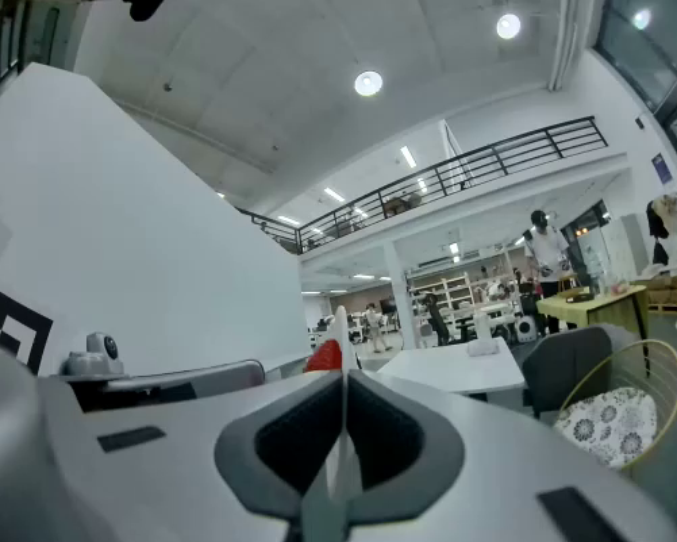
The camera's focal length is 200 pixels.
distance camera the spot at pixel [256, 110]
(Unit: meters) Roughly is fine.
Estimated at 4.03 m.
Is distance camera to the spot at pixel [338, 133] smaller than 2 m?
nope
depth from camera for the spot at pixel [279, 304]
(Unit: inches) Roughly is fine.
95 in from the camera.
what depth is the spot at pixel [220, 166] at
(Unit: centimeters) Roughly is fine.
Looks like 540 cm.
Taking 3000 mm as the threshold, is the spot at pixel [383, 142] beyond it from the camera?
yep
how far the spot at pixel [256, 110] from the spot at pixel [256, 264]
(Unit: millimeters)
Looks like 4352 mm.
